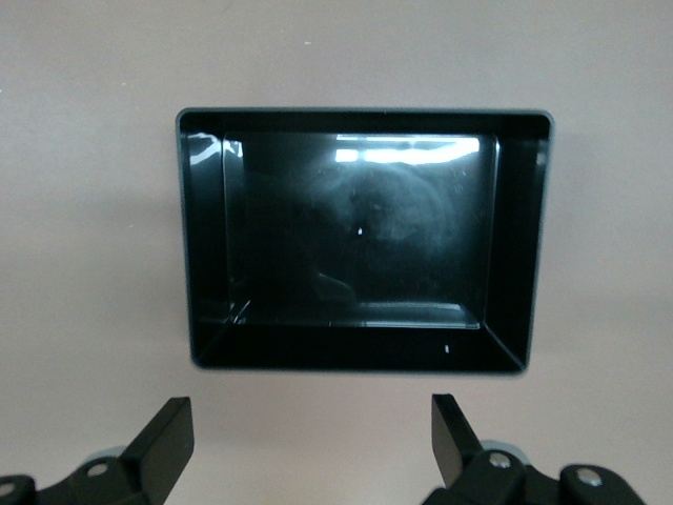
point x=467, y=134 distance from viewpoint: 43.6 centimeters
d(point x=67, y=255, point x=272, y=236): 24.8 centimeters
estimated depth of point x=67, y=255: 47.9 centimeters
distance from camera to point x=272, y=236: 46.7 centimeters
